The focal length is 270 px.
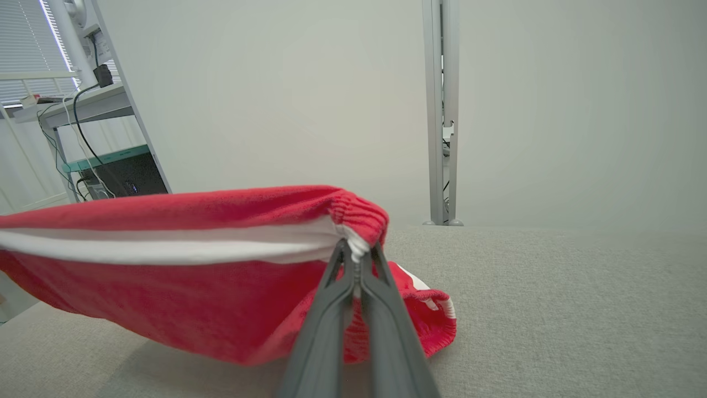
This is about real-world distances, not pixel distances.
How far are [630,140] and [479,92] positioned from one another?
31.2cm

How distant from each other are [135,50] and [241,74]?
0.37 m

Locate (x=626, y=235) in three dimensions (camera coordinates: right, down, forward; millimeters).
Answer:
(380, 53, 362)

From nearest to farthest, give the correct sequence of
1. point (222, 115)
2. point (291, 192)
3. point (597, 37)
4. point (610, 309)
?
point (291, 192), point (610, 309), point (597, 37), point (222, 115)

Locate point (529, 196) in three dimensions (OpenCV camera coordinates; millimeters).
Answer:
(418, -1, 634)

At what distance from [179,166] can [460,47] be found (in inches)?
36.35

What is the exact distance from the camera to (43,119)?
3.891ft

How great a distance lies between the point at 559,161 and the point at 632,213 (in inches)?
7.73

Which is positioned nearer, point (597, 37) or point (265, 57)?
point (597, 37)

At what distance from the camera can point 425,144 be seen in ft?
2.17

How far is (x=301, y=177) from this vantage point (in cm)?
81.0

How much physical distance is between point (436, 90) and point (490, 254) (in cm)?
40.5

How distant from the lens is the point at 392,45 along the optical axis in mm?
600

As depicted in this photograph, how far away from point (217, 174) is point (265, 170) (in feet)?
0.65

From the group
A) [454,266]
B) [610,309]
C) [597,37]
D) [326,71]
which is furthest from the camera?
[326,71]

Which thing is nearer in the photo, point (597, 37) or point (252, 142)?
point (597, 37)

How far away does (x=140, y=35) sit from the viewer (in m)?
0.78

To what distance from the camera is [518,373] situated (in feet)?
0.66

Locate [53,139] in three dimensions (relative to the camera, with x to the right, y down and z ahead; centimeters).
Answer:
(-135.1, -26.2, 119.2)

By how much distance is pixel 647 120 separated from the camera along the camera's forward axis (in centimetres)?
50.3

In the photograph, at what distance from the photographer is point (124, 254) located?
134 mm

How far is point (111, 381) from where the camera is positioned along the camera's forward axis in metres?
0.26

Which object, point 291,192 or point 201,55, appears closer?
point 291,192
